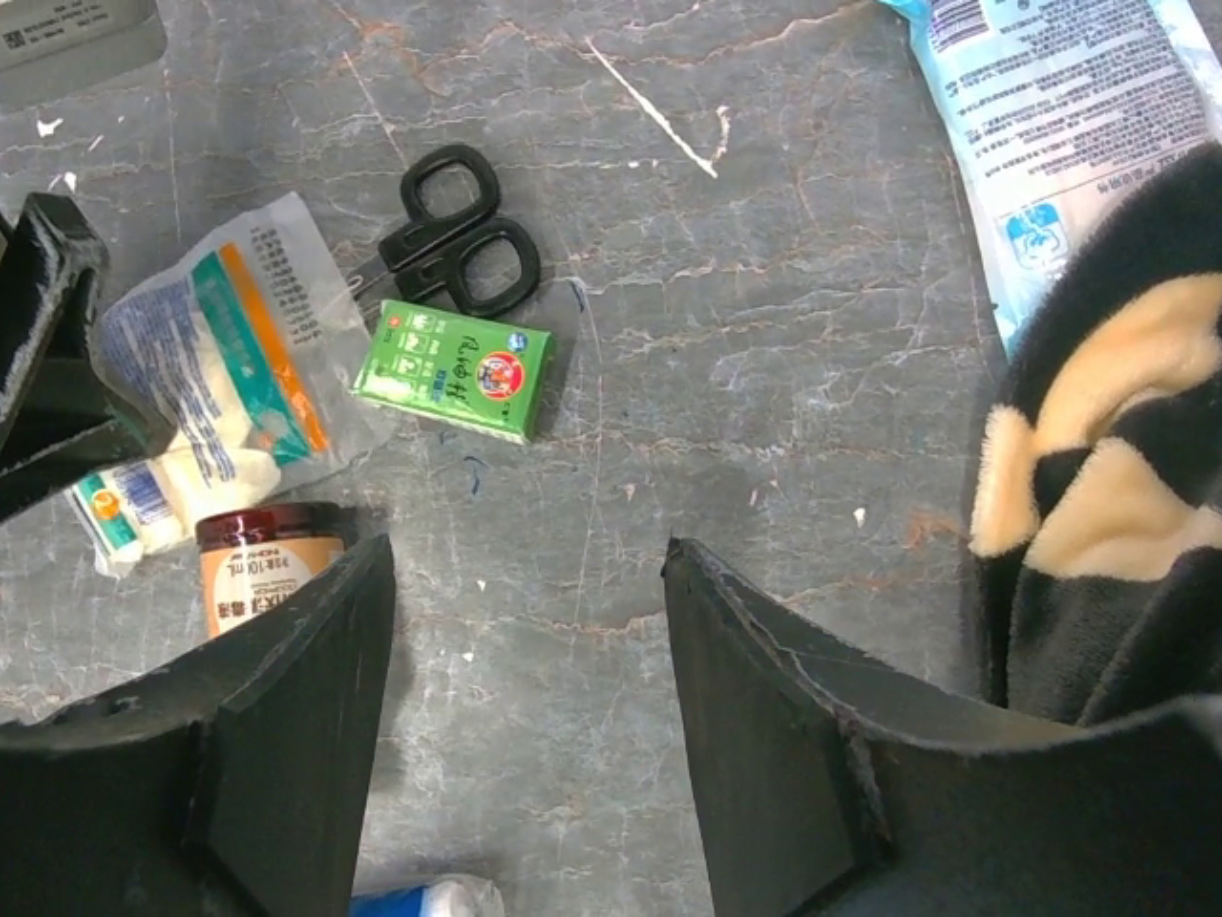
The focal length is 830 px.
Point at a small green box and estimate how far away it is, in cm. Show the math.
Pixel: (453, 367)
Edges: (371, 347), (536, 388)
Apparent size = √((536 − 371)² + (388 − 347)²) = 170 px
Real size ≈ 5.5 cm
Distance = focal length × real size ÷ apparent size = 830 × 5.5 ÷ 170 = 26.9 cm
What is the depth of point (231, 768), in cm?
7.1
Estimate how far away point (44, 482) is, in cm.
24.4
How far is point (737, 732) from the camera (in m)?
0.096
